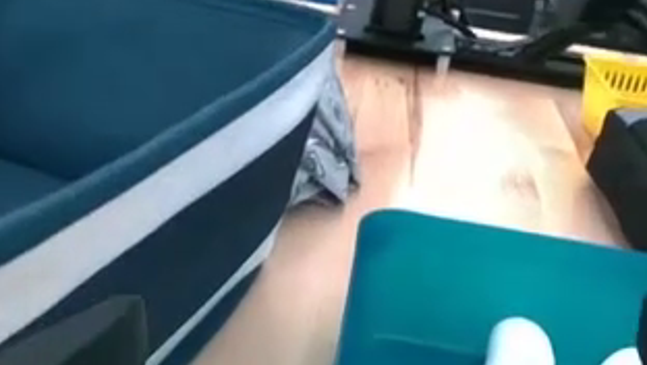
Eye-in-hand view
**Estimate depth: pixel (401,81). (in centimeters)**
64.0 centimeters

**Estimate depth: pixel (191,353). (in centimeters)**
28.9 centimeters

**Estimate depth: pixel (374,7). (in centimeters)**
69.2 centimeters

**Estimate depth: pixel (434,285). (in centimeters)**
30.4 centimeters

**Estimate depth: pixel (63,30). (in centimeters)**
37.7 centimeters

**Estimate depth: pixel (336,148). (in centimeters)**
42.4 centimeters

